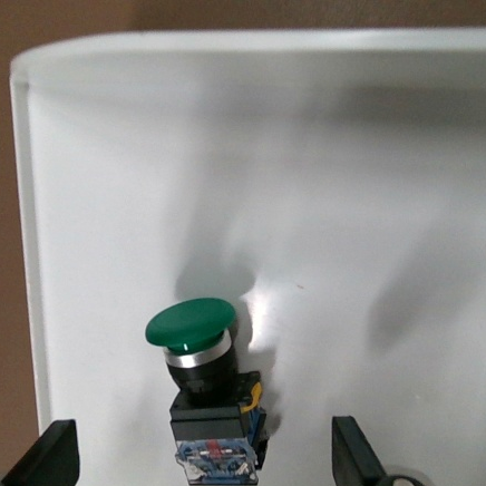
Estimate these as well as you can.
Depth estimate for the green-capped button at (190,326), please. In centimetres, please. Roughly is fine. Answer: 19
